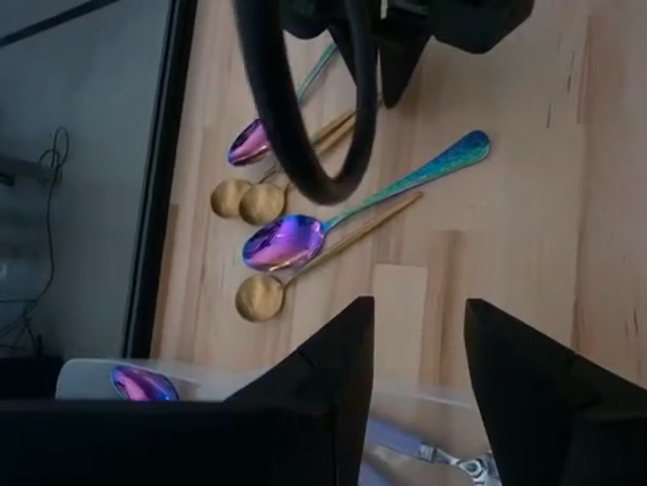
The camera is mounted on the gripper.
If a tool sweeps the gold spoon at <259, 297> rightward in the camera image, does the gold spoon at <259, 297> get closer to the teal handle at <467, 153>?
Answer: yes
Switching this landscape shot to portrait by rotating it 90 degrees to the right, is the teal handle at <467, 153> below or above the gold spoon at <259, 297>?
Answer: below
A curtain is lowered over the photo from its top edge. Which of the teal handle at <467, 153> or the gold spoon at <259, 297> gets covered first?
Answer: the teal handle
